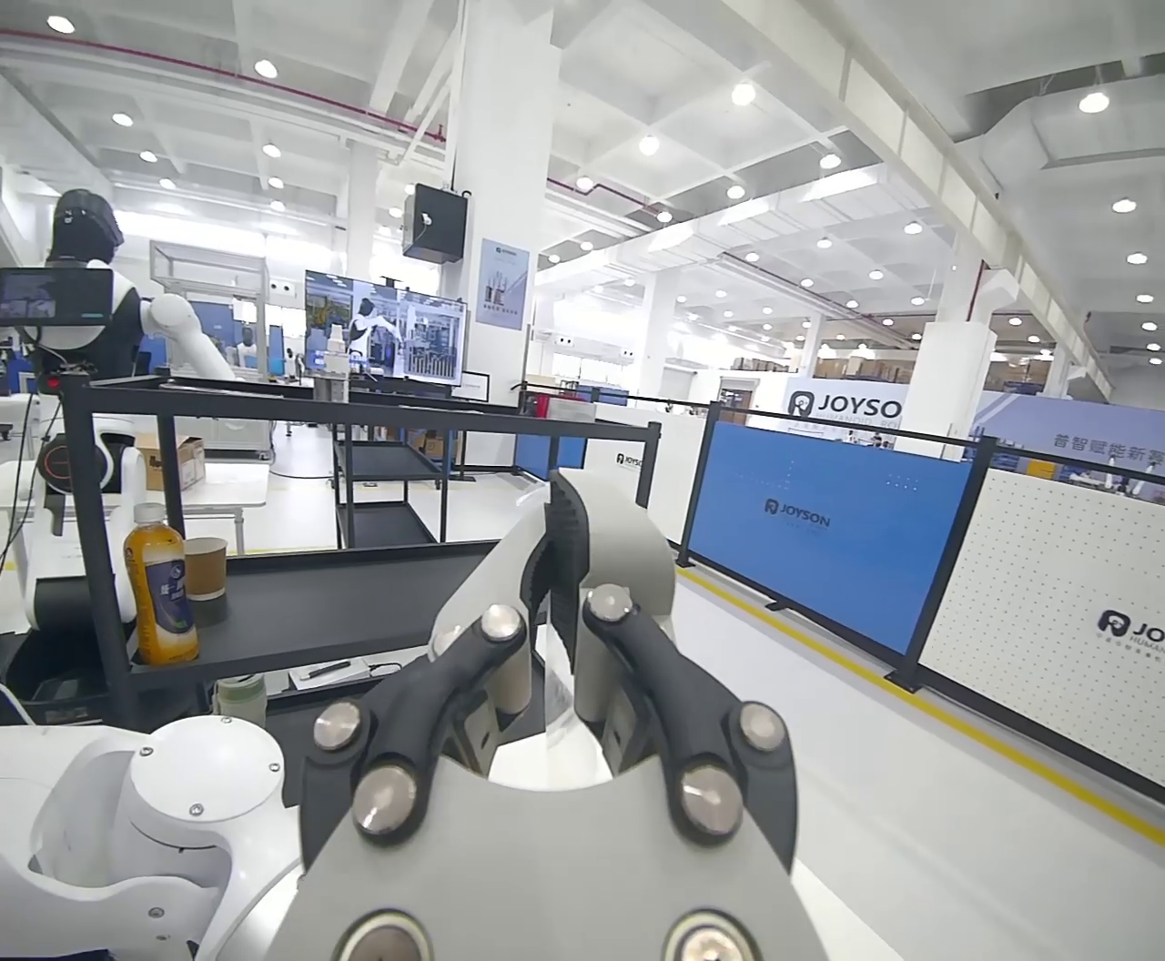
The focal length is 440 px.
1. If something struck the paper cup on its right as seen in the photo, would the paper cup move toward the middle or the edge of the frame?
The edge.
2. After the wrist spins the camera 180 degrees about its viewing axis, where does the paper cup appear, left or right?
Right.
